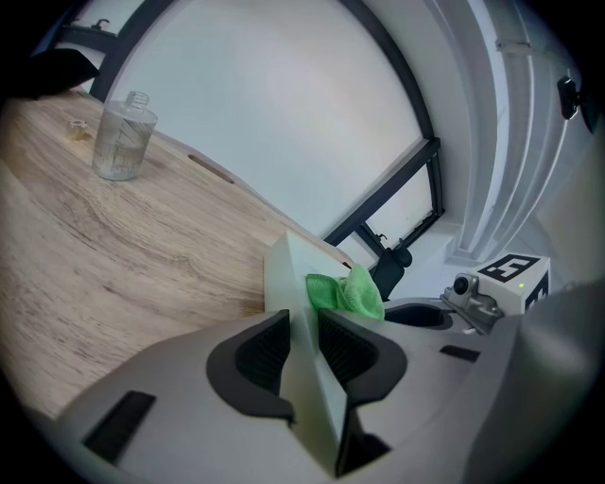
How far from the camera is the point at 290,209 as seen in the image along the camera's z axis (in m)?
0.855

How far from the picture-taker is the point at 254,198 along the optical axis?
0.336 m

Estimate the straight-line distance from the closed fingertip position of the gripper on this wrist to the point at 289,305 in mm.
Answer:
29

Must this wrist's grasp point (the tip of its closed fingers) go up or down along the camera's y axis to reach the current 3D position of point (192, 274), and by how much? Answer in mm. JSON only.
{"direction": "up", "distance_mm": 23}

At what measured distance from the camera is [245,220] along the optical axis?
24.1cm

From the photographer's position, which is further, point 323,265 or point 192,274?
point 323,265

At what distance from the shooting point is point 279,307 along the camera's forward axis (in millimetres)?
139

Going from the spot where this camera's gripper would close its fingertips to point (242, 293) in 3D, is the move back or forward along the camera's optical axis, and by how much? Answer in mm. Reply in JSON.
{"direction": "forward", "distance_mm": 33}

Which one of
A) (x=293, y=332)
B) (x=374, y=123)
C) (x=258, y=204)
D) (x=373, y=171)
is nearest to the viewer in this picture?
(x=293, y=332)

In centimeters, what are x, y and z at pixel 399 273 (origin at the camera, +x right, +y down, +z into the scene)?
(93.2, 30.1, 118.6)

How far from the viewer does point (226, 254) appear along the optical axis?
16.0 cm

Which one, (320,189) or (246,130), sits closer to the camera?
(246,130)

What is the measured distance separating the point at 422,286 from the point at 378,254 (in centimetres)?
56.7

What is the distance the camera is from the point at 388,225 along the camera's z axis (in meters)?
1.122

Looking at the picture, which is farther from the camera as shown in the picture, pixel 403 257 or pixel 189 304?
pixel 403 257

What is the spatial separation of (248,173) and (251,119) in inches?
10.09

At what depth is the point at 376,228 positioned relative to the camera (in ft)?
3.633

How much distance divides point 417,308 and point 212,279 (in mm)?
214

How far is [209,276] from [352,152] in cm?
87.3

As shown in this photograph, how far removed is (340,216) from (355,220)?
0.114 metres

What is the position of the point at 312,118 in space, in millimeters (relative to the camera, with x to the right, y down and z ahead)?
(53, -585, 551)

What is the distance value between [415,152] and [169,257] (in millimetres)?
1264

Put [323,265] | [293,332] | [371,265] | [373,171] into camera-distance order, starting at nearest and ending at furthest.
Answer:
1. [293,332]
2. [323,265]
3. [373,171]
4. [371,265]

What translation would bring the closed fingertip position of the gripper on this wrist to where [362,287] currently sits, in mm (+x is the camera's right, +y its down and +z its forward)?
(45, -14, 5)

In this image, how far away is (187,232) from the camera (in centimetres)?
13.5

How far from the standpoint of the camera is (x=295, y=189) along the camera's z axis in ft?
2.554

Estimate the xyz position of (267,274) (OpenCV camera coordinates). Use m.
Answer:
(-0.043, 0.042, 0.179)
